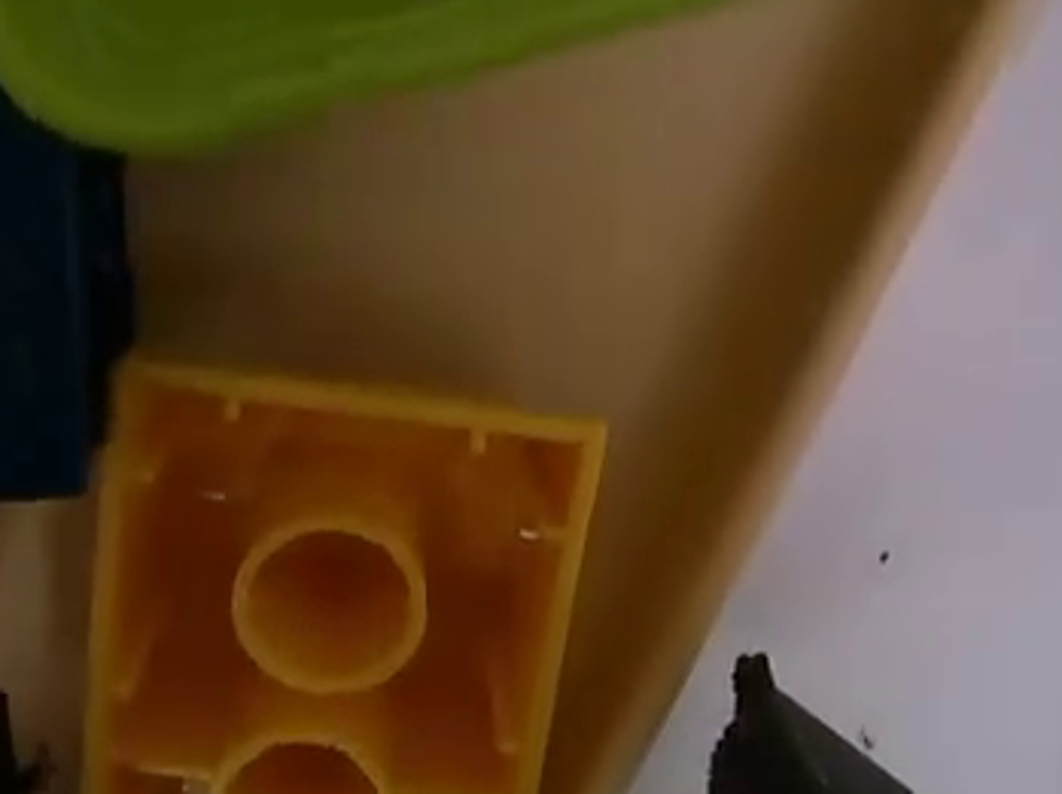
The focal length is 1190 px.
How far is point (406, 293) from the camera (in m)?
0.09
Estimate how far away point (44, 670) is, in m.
0.11
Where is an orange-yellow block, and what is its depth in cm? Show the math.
Location: (336, 637)
Endpoints: (89, 700), (540, 754)
Size in the image = sqrt((540 - 89)**2 + (754 - 700)**2) = 454 px
True size ~ 3.1 cm
Depth = focal length * true size / size in the image = 1190 * 3.1 / 454 = 8.1 cm
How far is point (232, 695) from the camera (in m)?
0.08
